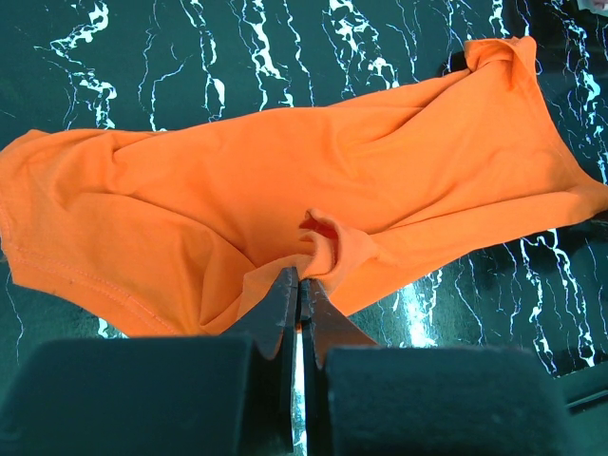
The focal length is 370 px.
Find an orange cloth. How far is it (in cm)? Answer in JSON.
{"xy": [163, 232], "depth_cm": 31.3}
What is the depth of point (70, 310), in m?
0.302
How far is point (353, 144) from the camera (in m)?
0.383
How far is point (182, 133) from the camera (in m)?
0.326
